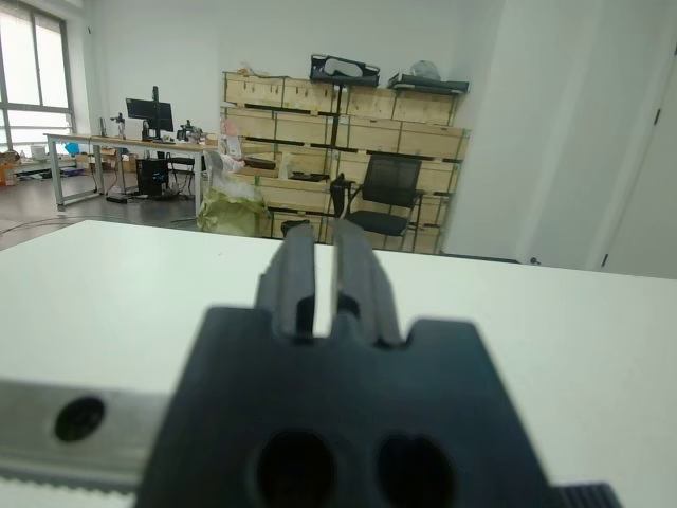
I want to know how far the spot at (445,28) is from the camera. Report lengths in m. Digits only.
2.88
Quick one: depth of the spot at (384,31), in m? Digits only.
2.95
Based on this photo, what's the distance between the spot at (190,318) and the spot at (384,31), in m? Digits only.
3.49
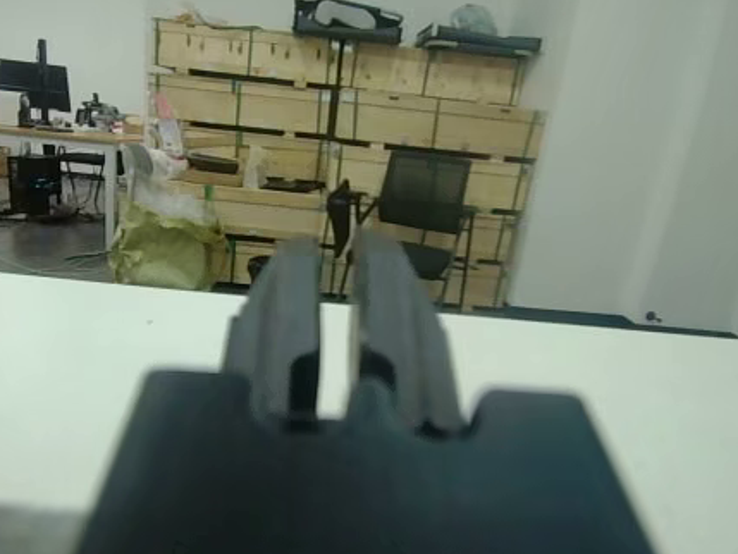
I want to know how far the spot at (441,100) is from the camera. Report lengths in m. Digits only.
2.79
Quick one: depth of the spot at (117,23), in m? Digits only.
3.58
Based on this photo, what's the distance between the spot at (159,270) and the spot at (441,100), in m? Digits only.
1.72
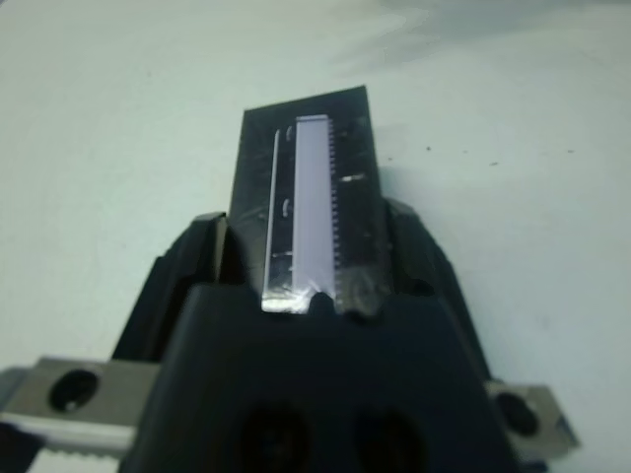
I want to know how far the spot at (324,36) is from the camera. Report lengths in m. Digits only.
0.19
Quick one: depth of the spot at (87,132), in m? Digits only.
0.18
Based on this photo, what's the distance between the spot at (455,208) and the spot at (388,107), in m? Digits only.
0.07
